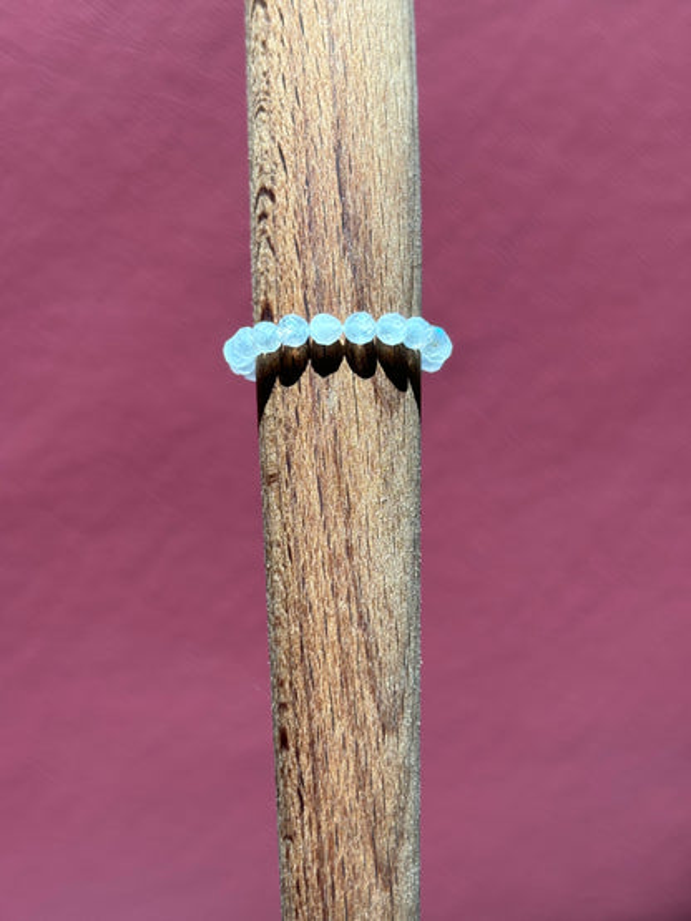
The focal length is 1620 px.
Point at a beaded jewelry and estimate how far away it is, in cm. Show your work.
Position in the image: (331, 334)
Edges: (225, 344), (445, 334)
Apparent size = √((445 − 225)² + (344 − 334)²) = 220 px
Real size ≈ 2.4 cm
Distance = focal length × real size ÷ apparent size = 1620 × 2.4 ÷ 220 = 17.7 cm
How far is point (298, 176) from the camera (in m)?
0.18
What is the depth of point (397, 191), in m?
0.18
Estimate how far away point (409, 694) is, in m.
0.18
